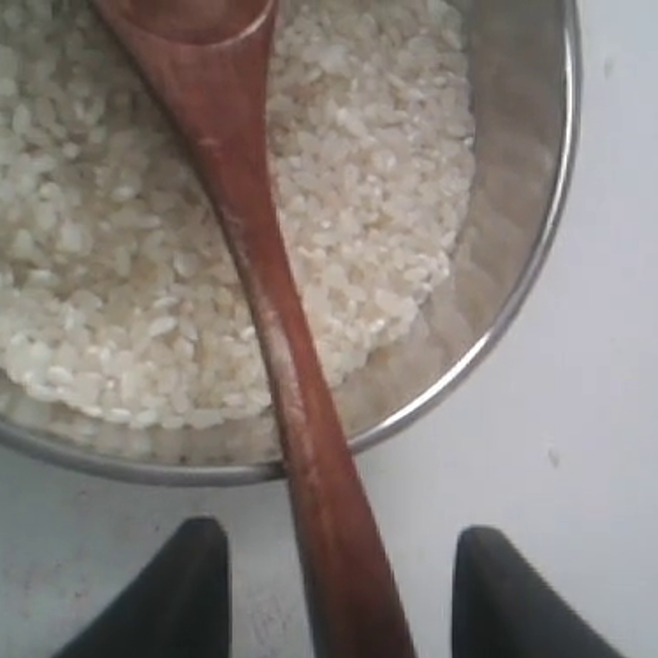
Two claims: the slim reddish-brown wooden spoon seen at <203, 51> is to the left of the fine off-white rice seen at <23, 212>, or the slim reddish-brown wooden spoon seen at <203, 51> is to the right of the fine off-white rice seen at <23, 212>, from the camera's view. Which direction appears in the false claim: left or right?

Left.

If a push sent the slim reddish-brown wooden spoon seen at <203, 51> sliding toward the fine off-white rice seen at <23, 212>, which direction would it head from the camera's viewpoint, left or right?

Left.

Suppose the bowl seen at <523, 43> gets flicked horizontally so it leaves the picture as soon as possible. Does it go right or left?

Right.

